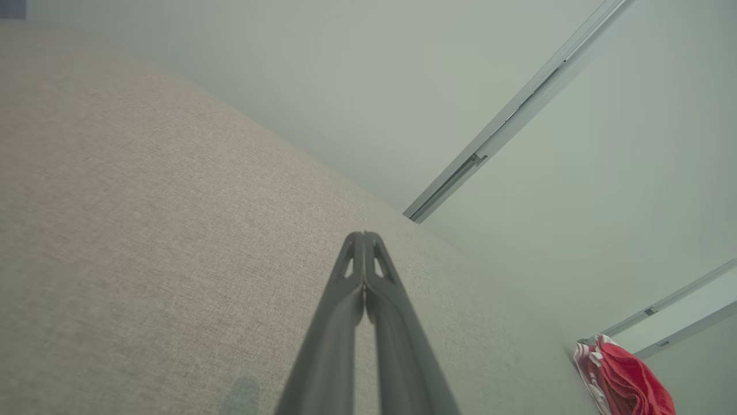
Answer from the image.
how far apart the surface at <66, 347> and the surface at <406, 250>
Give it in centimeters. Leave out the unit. 31.9
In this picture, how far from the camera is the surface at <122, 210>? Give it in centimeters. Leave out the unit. 18.0
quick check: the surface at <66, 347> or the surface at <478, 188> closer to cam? surface at <66, 347>
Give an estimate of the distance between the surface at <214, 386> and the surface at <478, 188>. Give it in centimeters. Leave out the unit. 77.2
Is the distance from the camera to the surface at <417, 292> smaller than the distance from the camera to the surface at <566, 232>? yes
